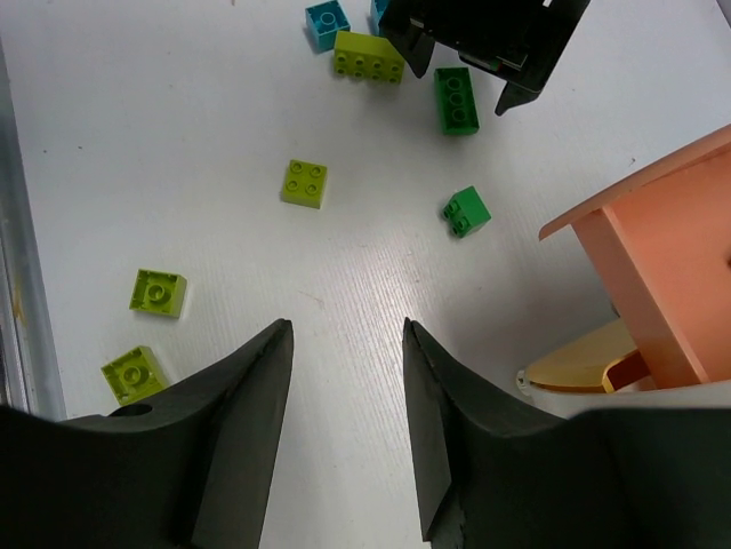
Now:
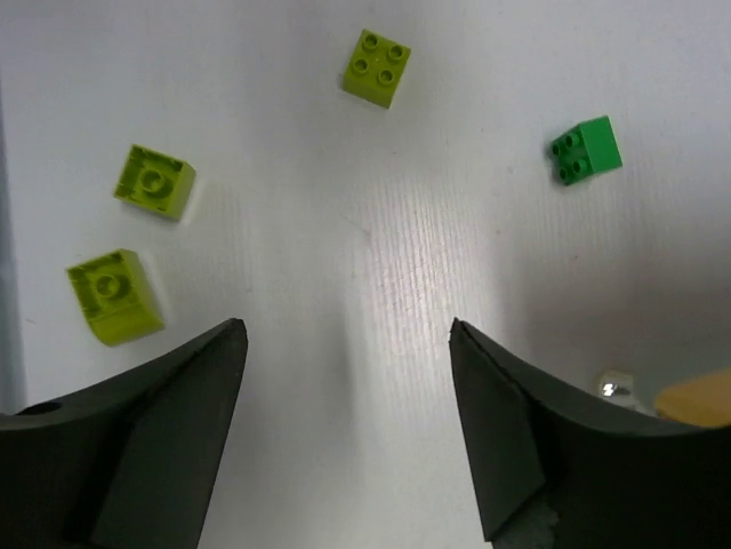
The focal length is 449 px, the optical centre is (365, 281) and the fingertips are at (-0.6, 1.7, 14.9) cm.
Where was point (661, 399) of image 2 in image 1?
[528, 370]
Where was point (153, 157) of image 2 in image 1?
[155, 275]
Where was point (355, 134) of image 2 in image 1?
[299, 231]
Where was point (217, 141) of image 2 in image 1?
[199, 255]
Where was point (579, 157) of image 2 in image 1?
[460, 217]
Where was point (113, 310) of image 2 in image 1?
[138, 393]
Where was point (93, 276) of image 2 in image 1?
[120, 370]
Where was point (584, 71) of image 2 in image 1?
[454, 157]
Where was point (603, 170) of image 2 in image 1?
[480, 223]
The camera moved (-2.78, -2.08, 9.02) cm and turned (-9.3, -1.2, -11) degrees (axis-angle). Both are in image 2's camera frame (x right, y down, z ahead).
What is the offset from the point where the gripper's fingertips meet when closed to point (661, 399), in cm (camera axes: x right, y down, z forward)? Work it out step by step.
In image 1: (528, 370)
Lens distortion: small
Without the rotation = (528, 370) rotated by (9.3, 1.2, 11) degrees = (522, 326)
Disparity in x = 522 − 661 = -139 px
Pixels from centre = 522 − 365 = 157 px
Depth = (focal length × move right − pixels from centre × move ahead) / disparity = (449 × (-2.78) − 157 × 9.02) / (-139) = (-1248.22 − 1416.14) / (-139) = -2664.36 / (-139) = 19.2 cm
Right of the camera ≈ 12.8 cm
Down from the camera ≈ 5.1 cm
From the fingertips = (right, down, depth) − fingertips = (12.8, 5.1, 19.2) − (-0.6, 1.7, 14.9) = (13.4, 3.4, 4.3) cm
Would closing now pinch that exact spot? no
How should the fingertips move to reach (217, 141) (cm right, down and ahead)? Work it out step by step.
In image 1: (199, 255)
Lens distortion: small
Without the rotation = (199, 255) rotated by (9.3, 1.2, 11) degrees = (220, 150)
Disparity in y = 150 − 141 = 9 px, too small to triangulate
Depth ≈ 27.1 cm
Right of the camera = (x − centre x) × depth / focal length = (217 − 365) × 27.1 / 449 = -8.9 cm
Down from the camera = (y − centre y) × depth / focal length = (141 − 281) × 27.1 / 449 = -8.4 cm
From the fingertips = (right, down, depth) − fingertips = (-8.9, -8.4, 27.1) − (-0.6, 1.7, 14.9) = (-8.3, -10.1, 12.2) cm
Would closing now pinch that exact spot? no
